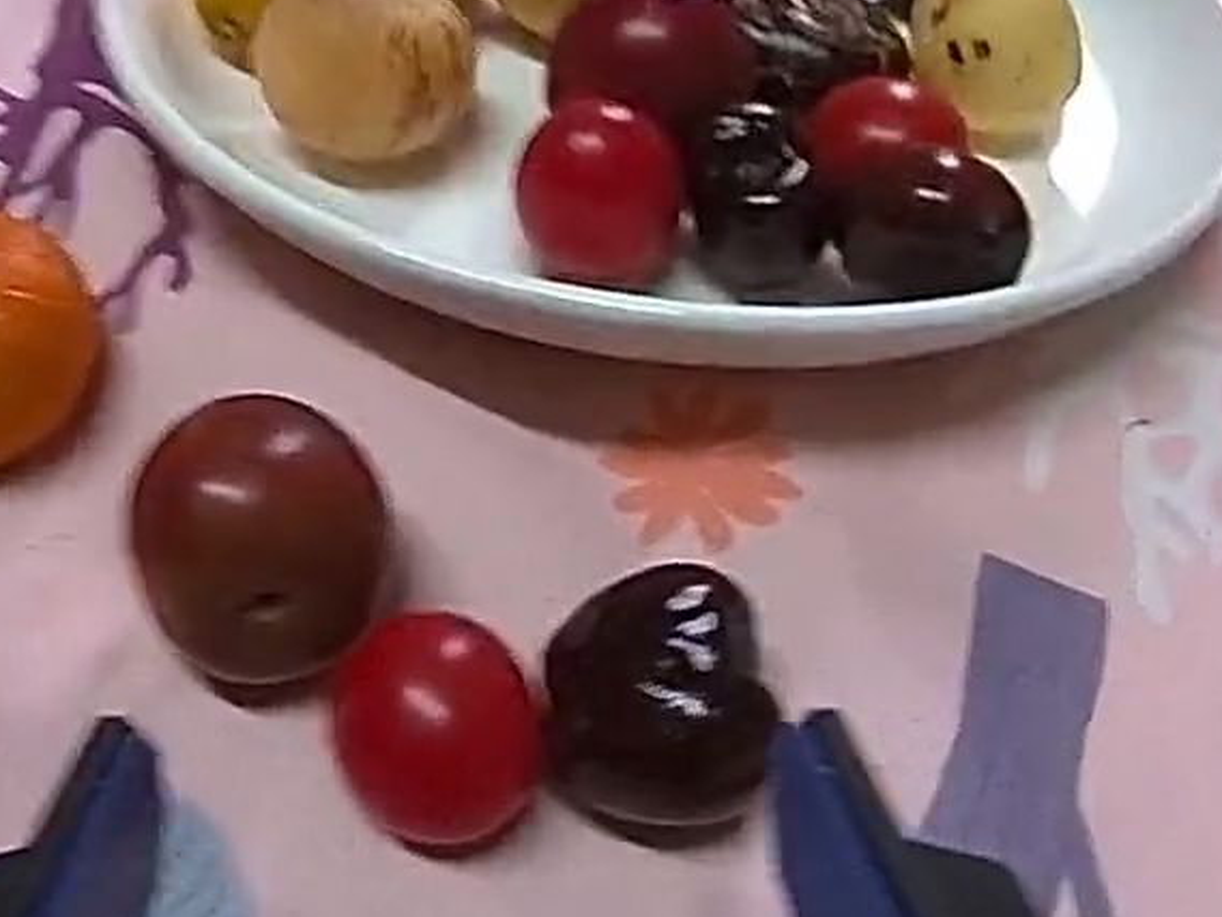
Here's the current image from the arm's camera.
required jaw opening for the dark cherry at (x=662, y=714) (mm) = 29
distant one of the white oval plate, the red tomato at (x=437, y=714) = white oval plate
object width the red tomato at (x=437, y=714) (mm) = 27
measured depth of the dark cherry at (x=662, y=714) (mm) = 165
